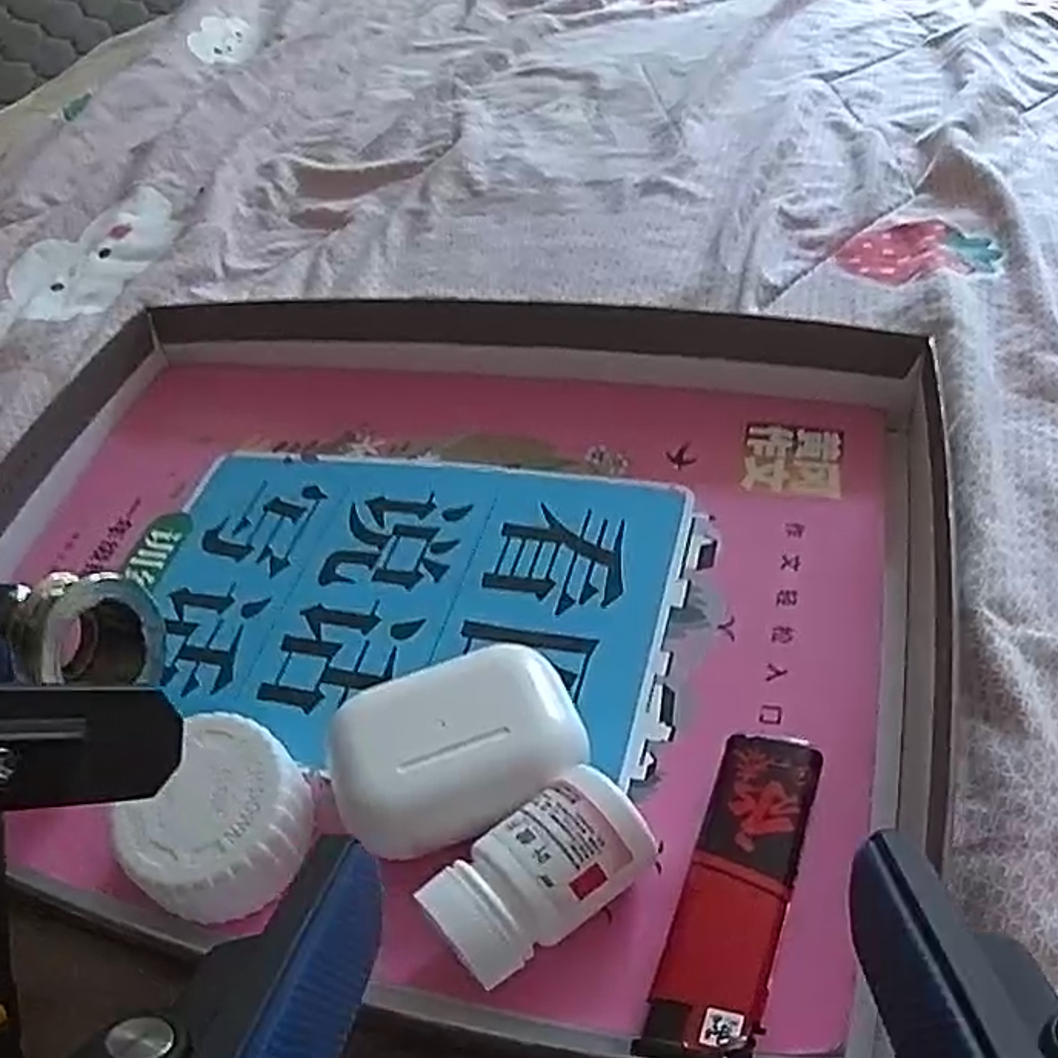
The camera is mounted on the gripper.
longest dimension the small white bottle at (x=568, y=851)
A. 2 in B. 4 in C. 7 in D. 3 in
A
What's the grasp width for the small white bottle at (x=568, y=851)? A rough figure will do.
1 in
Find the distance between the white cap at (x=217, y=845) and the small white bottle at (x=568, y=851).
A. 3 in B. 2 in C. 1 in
A
